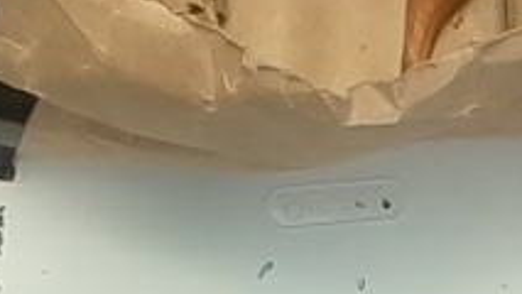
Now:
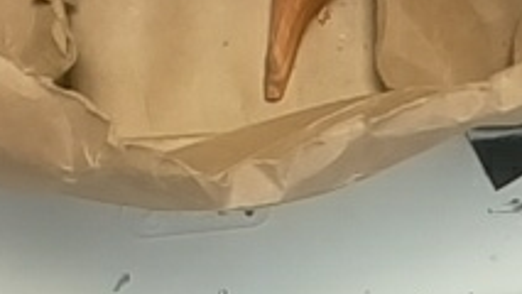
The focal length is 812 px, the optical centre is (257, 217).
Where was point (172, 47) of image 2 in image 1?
[314, 51]
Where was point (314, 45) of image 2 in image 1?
[448, 45]
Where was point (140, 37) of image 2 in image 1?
[284, 43]
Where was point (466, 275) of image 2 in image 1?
out of view
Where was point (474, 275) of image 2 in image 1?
out of view
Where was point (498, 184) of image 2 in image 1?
out of view
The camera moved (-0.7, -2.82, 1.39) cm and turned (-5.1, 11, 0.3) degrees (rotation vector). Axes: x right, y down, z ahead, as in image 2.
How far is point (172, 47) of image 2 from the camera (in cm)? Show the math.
In image 1: (314, 51)
Lens distortion: small
Corrected for the turn = (314, 51) rotated by (5.1, -11, -0.3) degrees = (156, -27)
Shift in y = -27 - 47 = -74 px
Pixels from centre = -27 - 217 = -244 px
Depth = (focal length * move down - pixels from centre * move ahead) / shift = (812 * (-2.82) - (-244) * 1.39) / (-74) = (-2289.84 - (-339.16)) / (-74) = -1950.68 / (-74) = 26.4 cm
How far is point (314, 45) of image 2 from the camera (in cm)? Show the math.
In image 1: (448, 45)
Lens distortion: small
Corrected for the turn = (448, 45) rotated by (5.1, -11, -0.3) degrees = (290, -27)
Shift in y = -27 - 45 = -72 px
Pixels from centre = -27 - 217 = -244 px
Depth = (focal length * move down - pixels from centre * move ahead) / shift = (812 * (-2.82) - (-244) * 1.39) / (-72) = (-2289.84 - (-339.16)) / (-72) = -1950.68 / (-72) = 27.1 cm
